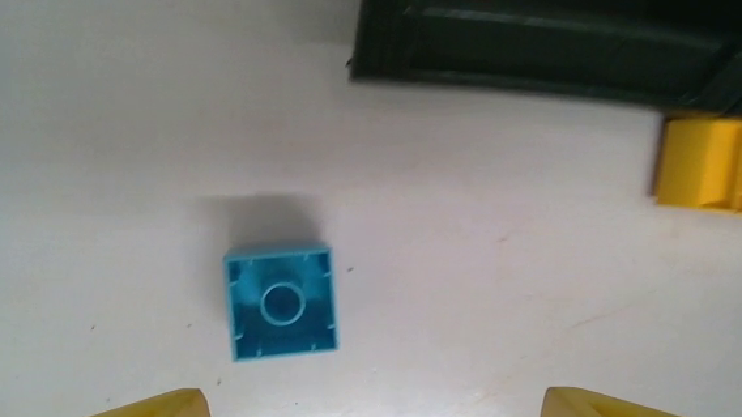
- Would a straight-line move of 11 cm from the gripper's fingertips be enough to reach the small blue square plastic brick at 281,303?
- Yes.
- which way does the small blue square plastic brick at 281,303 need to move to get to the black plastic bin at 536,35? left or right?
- Right.
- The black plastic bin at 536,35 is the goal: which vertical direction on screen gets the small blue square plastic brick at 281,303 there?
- Up.
